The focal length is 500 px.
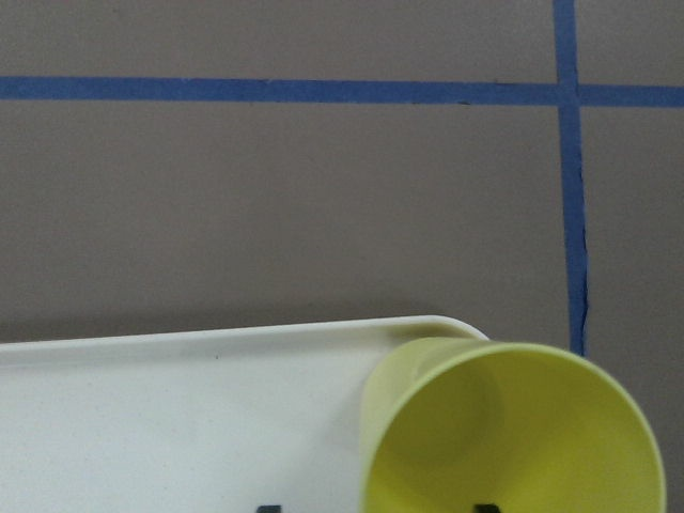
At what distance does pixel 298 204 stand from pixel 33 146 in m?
0.111

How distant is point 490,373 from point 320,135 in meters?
0.123

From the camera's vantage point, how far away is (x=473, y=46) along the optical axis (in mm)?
221

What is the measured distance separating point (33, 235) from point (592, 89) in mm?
248

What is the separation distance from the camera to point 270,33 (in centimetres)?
21.4

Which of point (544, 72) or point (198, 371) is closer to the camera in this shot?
point (198, 371)

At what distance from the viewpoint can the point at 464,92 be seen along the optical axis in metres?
0.219

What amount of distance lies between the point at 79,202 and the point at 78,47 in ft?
0.216

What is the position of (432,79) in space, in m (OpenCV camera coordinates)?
(0.039, -0.079, 0.218)

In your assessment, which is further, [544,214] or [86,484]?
[544,214]

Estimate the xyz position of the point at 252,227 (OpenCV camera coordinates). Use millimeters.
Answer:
(-37, -13, 207)

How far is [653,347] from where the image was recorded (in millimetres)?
217

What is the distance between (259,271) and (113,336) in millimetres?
63

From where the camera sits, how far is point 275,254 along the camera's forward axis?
0.679 ft

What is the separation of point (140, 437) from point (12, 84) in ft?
0.505

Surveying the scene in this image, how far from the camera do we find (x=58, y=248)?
201 mm

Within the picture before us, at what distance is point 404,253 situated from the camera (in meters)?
0.211

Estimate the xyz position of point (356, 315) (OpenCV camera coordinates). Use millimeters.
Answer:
(6, 24, 207)

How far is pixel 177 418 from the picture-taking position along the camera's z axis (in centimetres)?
19.7

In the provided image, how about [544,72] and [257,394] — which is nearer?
[257,394]

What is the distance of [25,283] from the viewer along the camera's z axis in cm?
19.9
